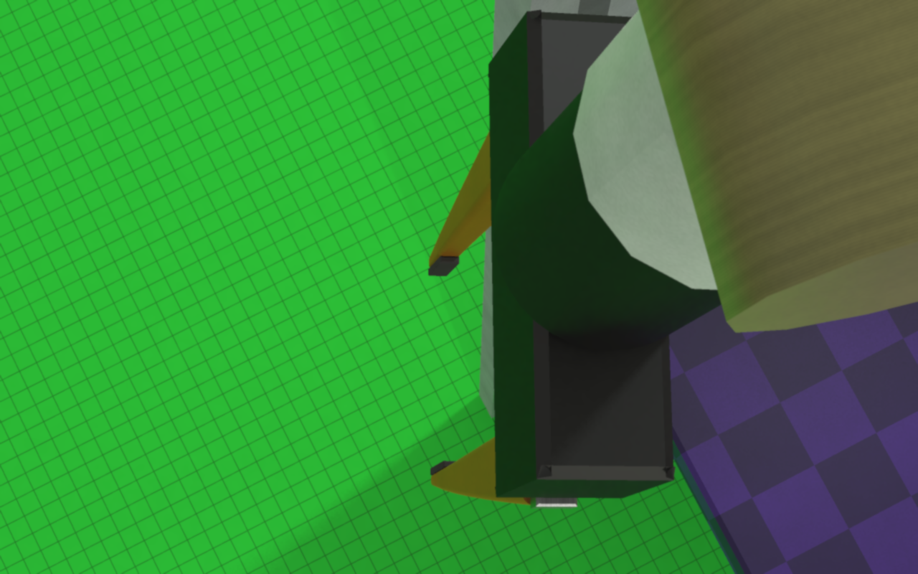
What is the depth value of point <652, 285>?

13.8 inches

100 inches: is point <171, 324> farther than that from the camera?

No

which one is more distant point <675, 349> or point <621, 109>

Point <675, 349>

